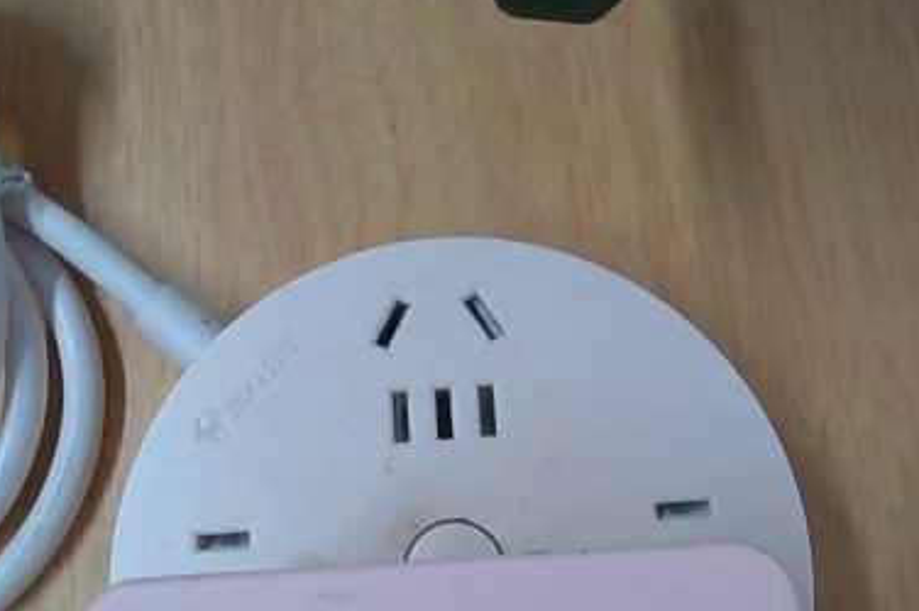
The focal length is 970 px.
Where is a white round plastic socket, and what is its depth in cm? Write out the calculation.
Pixel: (490, 382)
Opposite edges: (168, 402), (777, 441)
Size in the image = sqrt((777 - 168)**2 + (441 - 402)**2) = 610 px
Actual size ~ 8.9 cm
Distance from the camera = focal length * actual size / size in the image = 970 * 8.9 / 610 = 14.2 cm
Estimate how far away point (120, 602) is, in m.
0.078
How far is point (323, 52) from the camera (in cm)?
18.7
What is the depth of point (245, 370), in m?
0.144
